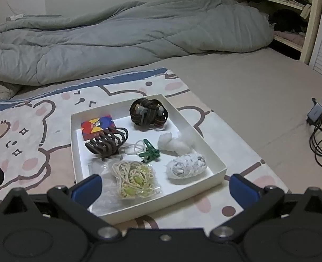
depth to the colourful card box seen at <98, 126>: 50.3 centimeters
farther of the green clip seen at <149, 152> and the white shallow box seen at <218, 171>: the green clip
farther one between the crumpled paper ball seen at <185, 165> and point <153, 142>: point <153, 142>
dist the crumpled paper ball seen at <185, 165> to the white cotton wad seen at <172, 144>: 7.6 centimeters
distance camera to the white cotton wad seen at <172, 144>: 43.3 centimeters
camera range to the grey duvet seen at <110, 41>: 81.3 centimeters
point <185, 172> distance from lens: 37.1 centimeters
